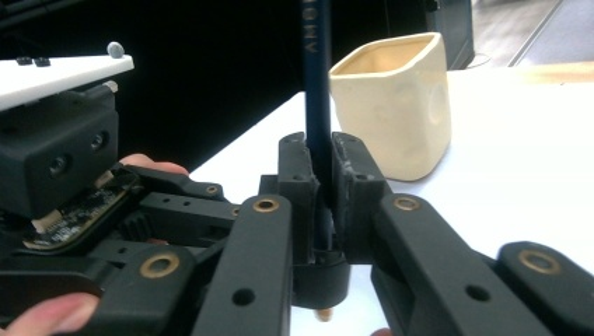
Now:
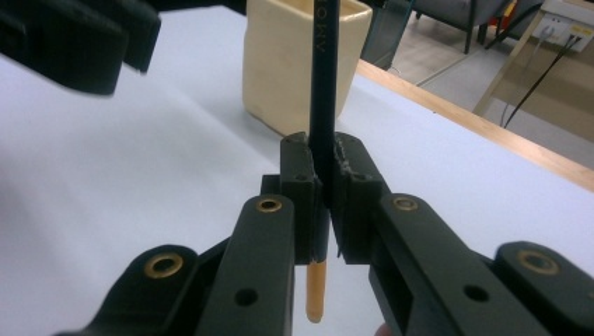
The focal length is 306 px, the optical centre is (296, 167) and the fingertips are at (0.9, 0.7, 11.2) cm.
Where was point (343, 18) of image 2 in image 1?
[417, 58]
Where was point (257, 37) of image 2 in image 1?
[346, 109]
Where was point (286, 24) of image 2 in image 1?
[368, 89]
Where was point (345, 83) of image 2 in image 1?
[444, 108]
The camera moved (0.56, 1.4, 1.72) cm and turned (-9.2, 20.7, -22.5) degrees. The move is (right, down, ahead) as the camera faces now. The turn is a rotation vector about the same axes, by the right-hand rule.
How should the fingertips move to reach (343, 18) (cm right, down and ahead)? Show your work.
In image 1: (417, 58)
Lens distortion: small
Without the rotation = (417, 58) rotated by (9.2, -20.7, 22.5) degrees = (346, 47)
Shift in y = 47 − 18 = 29 px
Pixels from centre = 47 − 167 = -120 px
Depth = (focal length × move down − pixels from centre × move ahead) ÷ shift = (306 × 1.4 − (-120) × 1.72) ÷ 29 = (428.4 − (-206.4)) ÷ 29 = 634.8 ÷ 29 = 21.9 cm
Right of the camera = (x − centre x) × depth ÷ focal length = (343 − 296) × 21.9 ÷ 306 = 3.4 cm
Down from the camera = (y − centre y) × depth ÷ focal length = (18 − 167) × 21.9 ÷ 306 = -10.7 cm
From the fingertips = (right, down, depth) − fingertips = (3.4, -10.7, 21.9) − (0.9, 0.7, 11.2) = (2.5, -11.4, 10.7) cm
Between the fingers? no
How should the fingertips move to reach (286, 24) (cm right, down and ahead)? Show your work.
In image 1: (368, 89)
Lens distortion: small
Without the rotation = (368, 89) rotated by (9.2, -20.7, 22.5) degrees = (294, 52)
Shift in y = 52 − 24 = 28 px
Pixels from centre = 52 − 167 = -115 px
Depth = (focal length × move down − pixels from centre × move ahead) ÷ shift = (306 × 1.4 − (-115) × 1.72) ÷ 28 = (428.4 − (-197.8)) ÷ 28 = 626.2 ÷ 28 = 22.4 cm
Right of the camera = (x − centre x) × depth ÷ focal length = (286 − 296) × 22.4 ÷ 306 = -0.7 cm
Down from the camera = (y − centre y) × depth ÷ focal length = (24 − 167) × 22.4 ÷ 306 = -10.5 cm
From the fingertips = (right, down, depth) − fingertips = (-0.7, -10.5, 22.4) − (0.9, 0.7, 11.2) = (-1.6, -11.2, 11.2) cm
Between the fingers? no
